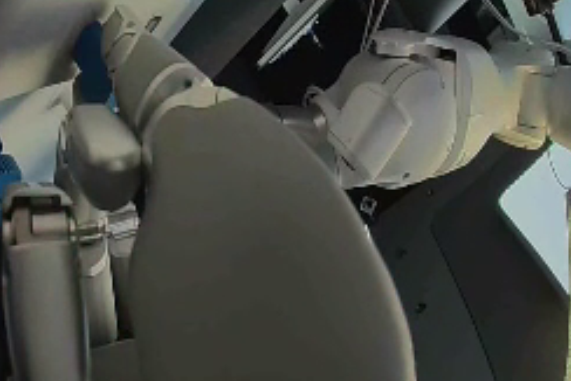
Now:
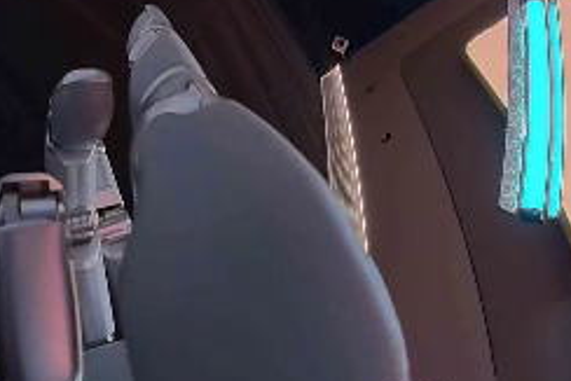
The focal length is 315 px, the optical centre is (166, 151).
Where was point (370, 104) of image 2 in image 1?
[402, 270]
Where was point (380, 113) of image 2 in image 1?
[412, 280]
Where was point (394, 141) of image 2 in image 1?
[429, 312]
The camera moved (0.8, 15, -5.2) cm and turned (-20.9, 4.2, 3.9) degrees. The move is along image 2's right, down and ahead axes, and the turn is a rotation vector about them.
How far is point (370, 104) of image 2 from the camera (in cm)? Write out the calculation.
In image 1: (402, 270)
Lens distortion: too large to triangulate
Estimated depth ~ 215.3 cm
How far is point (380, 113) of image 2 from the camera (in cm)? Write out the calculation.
In image 1: (412, 280)
Lens distortion: too large to triangulate
Estimated depth ~ 203.1 cm
